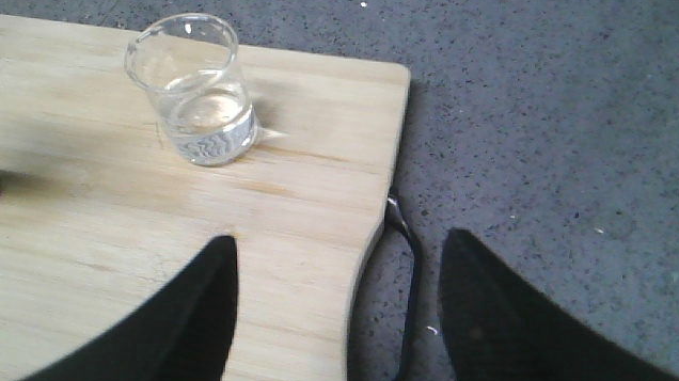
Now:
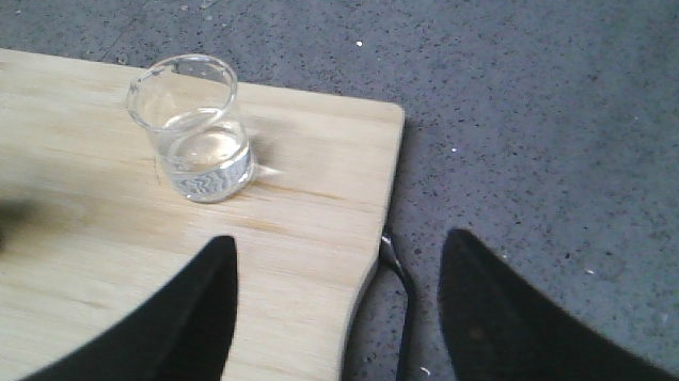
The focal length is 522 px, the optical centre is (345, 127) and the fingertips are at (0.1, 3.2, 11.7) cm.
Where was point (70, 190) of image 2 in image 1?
[73, 155]
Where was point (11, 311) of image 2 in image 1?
[15, 274]
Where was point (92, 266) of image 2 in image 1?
[97, 229]
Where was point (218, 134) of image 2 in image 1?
[220, 97]
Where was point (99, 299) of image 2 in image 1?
[105, 262]
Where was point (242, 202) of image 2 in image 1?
[246, 165]
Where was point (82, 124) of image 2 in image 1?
[83, 89]
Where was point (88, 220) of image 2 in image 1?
[91, 184]
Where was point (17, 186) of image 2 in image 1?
[19, 151]
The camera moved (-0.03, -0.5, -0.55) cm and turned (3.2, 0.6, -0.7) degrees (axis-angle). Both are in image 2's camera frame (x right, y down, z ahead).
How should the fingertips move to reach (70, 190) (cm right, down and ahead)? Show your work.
Match in image 1: (73, 155)
Lens distortion: small
Corrected for the turn = (73, 155) rotated by (-3.2, -0.6, 0.7) degrees = (64, 181)
Parallax in y = 181 - 190 = -9 px, too small to triangulate
Depth: about 27.6 cm
Right of the camera = (x - centre x) * depth / focal length = (70 - 345) * 27.6 / 522 = -14.5 cm
Down from the camera = (y - centre y) * depth / focal length = (190 - 127) * 27.6 / 522 = 3.3 cm
From the fingertips = (right, down, depth) - fingertips = (-14.5, 3.3, 27.6) - (0.1, 3.2, 11.7) = (-14.6, 0.1, 15.9) cm
Would closing now pinch that exact spot? no
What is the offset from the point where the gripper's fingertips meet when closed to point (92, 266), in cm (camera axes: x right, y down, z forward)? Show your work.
Match in image 1: (97, 229)
Lens distortion: small
Corrected for the turn = (97, 229) rotated by (-3.2, -0.6, 0.7) degrees = (86, 257)
Parallax in y = 257 - 266 = -9 px, too small to triangulate
Depth: about 24.6 cm
Right of the camera = (x - centre x) * depth / focal length = (92 - 345) * 24.6 / 522 = -11.9 cm
Down from the camera = (y - centre y) * depth / focal length = (266 - 127) * 24.6 / 522 = 6.6 cm
From the fingertips = (right, down, depth) - fingertips = (-11.9, 6.6, 24.6) - (0.1, 3.2, 11.7) = (-12.0, 3.4, 12.9) cm
Would closing now pinch that exact spot? no
